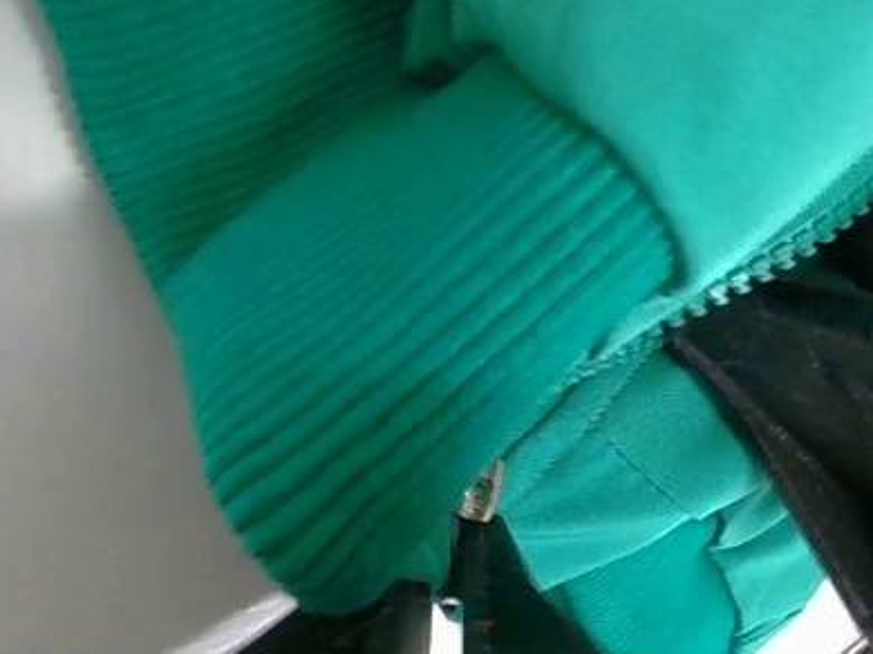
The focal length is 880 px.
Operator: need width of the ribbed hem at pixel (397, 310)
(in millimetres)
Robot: 51 millimeters
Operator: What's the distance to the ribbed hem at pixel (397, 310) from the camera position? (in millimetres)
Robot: 86 millimeters
